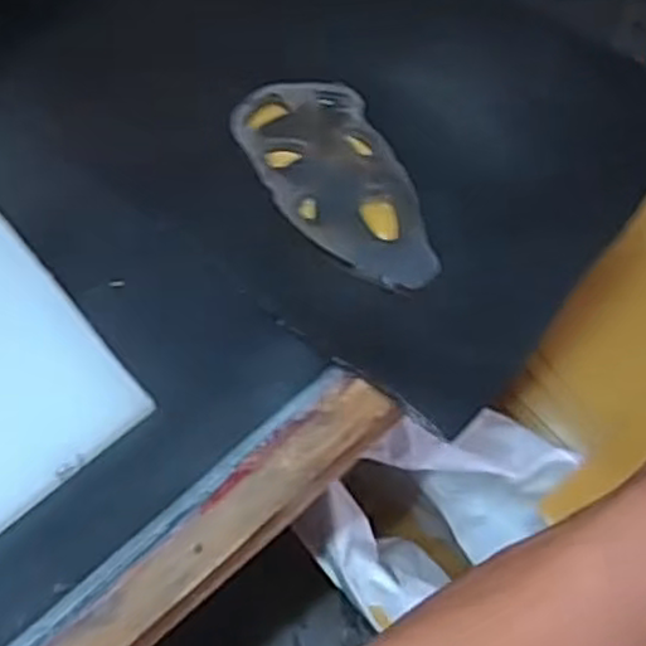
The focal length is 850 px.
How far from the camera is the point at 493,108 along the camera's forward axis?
729 millimetres

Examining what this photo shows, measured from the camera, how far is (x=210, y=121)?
77.9 cm

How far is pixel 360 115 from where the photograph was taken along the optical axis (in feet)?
2.40

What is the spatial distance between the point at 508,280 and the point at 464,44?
0.22 metres

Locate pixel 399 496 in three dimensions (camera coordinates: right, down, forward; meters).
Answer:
(0.124, 0.277, 1.403)

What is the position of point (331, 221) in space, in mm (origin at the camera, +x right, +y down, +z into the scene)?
(7, -85, 693)

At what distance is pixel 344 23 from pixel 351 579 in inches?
23.08

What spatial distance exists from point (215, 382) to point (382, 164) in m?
0.23

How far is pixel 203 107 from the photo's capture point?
778 mm

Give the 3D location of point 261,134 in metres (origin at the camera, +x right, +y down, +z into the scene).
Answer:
(-0.054, -0.166, 0.729)

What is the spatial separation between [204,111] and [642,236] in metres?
1.25

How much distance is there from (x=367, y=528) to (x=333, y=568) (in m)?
0.07

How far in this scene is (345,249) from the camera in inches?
26.72

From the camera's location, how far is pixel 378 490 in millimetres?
1406

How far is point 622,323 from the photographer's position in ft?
6.03

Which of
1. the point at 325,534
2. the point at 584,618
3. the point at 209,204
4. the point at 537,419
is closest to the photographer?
the point at 584,618

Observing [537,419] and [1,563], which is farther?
[537,419]

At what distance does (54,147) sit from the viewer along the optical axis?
30.26 inches

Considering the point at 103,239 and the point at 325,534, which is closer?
the point at 103,239

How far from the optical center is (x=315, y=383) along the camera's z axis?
2.143 feet

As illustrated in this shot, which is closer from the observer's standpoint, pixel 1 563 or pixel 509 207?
pixel 1 563

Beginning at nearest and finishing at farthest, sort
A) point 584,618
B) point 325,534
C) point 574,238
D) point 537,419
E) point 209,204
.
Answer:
point 584,618 → point 574,238 → point 209,204 → point 325,534 → point 537,419

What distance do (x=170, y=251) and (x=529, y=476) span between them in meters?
0.57
